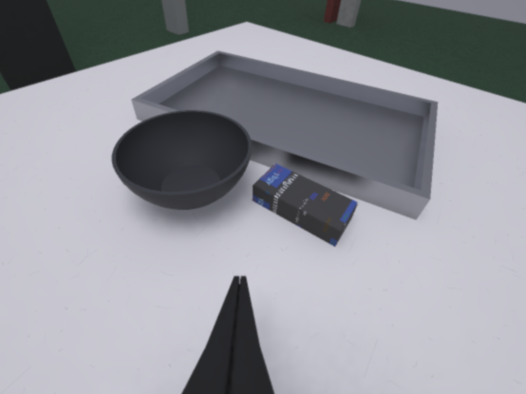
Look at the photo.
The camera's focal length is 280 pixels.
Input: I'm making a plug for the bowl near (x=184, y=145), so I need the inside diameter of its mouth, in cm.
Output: 12cm
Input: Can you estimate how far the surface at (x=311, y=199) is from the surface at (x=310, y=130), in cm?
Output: 14cm
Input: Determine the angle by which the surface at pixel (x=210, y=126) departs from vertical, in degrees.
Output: 20 deg
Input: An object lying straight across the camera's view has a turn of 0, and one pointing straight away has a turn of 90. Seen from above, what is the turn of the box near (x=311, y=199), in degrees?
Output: 34 deg
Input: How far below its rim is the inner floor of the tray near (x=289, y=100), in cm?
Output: 2cm
